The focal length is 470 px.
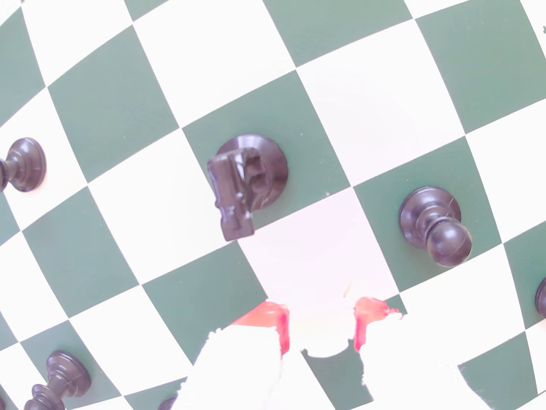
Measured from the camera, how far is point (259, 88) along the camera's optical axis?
0.125m

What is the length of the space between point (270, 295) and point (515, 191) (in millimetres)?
82

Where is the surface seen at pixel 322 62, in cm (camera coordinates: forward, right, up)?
(12.2, 1.3, 3.9)

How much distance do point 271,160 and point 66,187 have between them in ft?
0.226

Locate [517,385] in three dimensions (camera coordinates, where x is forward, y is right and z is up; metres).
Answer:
(0.142, 0.090, -0.068)

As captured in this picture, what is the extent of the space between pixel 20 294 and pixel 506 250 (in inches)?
6.78

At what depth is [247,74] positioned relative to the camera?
0.125 metres

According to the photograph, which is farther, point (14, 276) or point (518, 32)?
point (14, 276)

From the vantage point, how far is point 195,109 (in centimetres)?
12.8

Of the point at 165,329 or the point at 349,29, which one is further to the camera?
the point at 165,329

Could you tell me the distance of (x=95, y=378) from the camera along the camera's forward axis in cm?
15.5

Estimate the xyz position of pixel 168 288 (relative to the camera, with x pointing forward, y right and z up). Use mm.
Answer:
(142, -33, -26)

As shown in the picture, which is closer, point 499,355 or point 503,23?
point 503,23

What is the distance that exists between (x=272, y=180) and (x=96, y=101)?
0.199ft

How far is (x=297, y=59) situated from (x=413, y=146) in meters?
0.040

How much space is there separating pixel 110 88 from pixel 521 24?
0.412 ft

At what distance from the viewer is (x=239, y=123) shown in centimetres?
12.8

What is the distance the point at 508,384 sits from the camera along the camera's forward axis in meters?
0.142

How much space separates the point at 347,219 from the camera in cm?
13.2

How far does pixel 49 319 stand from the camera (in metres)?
0.150

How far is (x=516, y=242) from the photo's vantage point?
129mm
